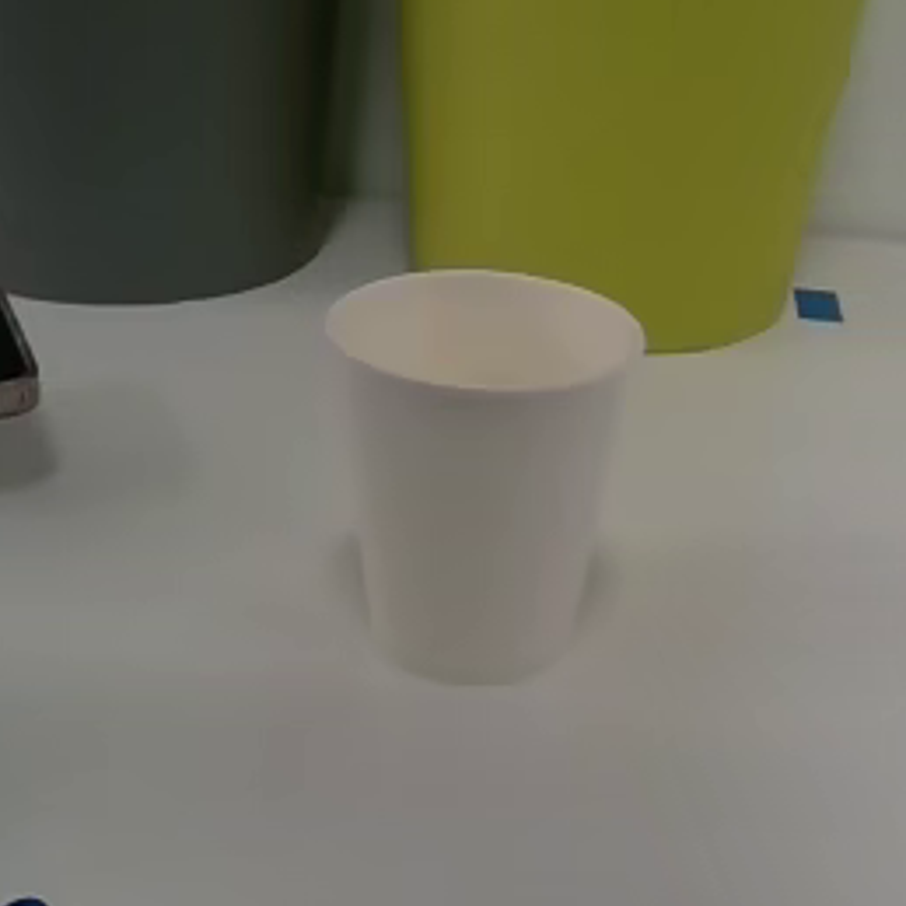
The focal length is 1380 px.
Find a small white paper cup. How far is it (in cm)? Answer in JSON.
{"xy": [477, 473], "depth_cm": 29.1}
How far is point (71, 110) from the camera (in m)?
0.487
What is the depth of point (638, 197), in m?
0.490
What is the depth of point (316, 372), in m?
0.489
